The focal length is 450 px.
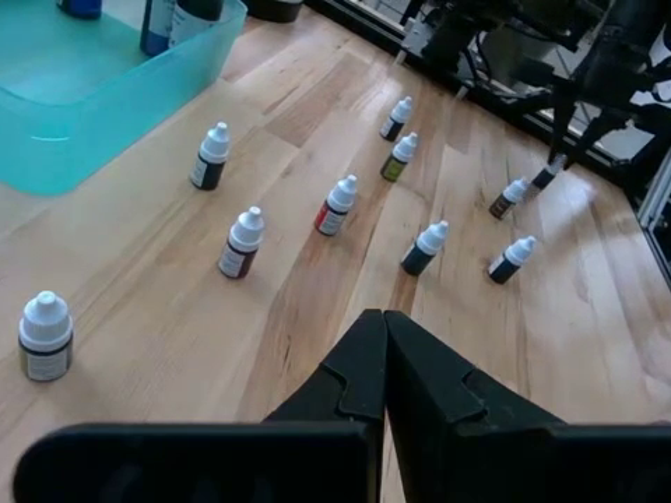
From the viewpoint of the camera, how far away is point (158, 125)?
343 millimetres

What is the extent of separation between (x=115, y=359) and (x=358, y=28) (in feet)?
2.051

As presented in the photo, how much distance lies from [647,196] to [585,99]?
246 mm

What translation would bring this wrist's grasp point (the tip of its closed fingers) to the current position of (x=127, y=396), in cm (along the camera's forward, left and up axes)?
(9.2, 10.5, -4.4)

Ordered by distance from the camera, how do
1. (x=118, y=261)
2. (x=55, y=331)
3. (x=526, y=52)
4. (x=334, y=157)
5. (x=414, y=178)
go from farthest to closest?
1. (x=526, y=52)
2. (x=414, y=178)
3. (x=334, y=157)
4. (x=118, y=261)
5. (x=55, y=331)

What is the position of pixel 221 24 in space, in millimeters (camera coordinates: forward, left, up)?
(344, 86, 172)

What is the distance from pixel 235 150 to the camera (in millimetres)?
359

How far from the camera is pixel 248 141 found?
374 millimetres

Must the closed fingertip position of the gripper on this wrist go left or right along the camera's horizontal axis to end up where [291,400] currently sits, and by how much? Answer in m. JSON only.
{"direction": "left", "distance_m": 0.019}

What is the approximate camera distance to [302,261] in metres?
0.304

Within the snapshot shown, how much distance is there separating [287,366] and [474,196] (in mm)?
312

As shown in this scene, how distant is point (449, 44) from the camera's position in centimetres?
65.7

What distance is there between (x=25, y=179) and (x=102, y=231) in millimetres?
44

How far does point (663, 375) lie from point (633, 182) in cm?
41.7

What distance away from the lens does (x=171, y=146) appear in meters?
0.331

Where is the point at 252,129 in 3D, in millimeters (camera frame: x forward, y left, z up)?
(390, 71, 104)

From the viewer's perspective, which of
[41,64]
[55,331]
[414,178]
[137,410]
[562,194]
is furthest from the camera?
[562,194]

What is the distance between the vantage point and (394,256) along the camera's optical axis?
348mm

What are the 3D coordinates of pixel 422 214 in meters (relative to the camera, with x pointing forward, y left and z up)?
(0.407, -0.079, 0.033)

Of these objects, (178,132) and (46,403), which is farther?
(178,132)

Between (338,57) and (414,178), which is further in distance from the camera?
(338,57)

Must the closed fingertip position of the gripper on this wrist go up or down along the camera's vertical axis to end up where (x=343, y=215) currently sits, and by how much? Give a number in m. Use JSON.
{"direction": "up", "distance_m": 0.046}

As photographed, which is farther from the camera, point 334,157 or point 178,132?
point 334,157

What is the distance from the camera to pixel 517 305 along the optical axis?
370mm

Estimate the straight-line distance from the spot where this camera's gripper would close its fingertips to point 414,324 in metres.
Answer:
0.015

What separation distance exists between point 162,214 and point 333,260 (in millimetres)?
115

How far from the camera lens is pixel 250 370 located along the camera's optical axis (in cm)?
23.4
